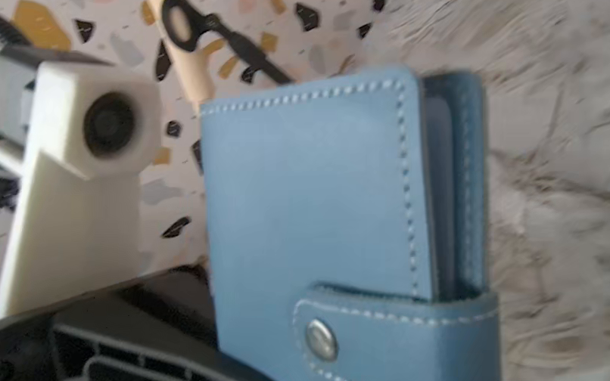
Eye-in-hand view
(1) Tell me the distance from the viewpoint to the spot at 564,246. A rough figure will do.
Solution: 13in
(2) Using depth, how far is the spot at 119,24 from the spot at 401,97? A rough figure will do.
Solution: 24in
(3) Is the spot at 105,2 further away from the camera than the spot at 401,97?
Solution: yep
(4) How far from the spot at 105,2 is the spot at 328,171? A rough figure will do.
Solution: 24in
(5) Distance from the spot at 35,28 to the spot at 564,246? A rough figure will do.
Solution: 23in
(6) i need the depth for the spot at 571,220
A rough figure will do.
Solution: 13in
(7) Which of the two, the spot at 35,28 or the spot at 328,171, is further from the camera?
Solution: the spot at 35,28
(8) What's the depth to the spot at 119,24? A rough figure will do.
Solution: 25in
